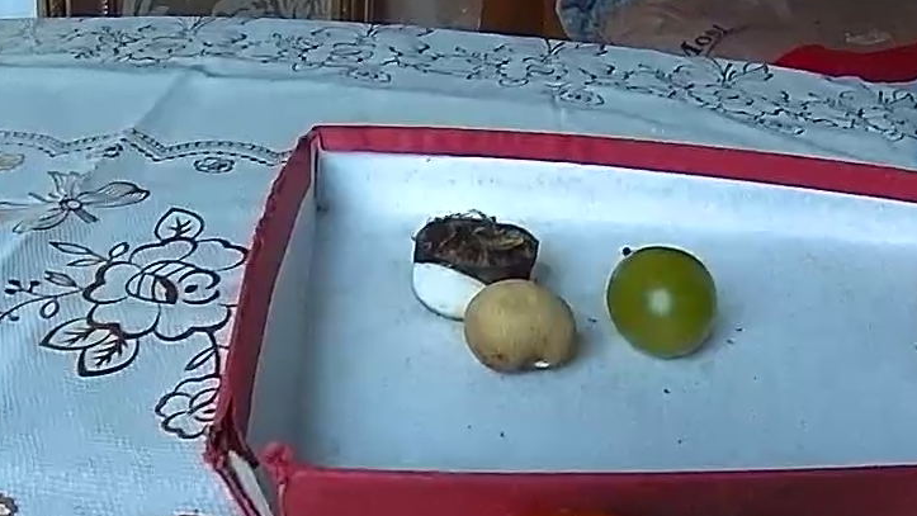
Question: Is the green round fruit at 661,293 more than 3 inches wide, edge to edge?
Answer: no

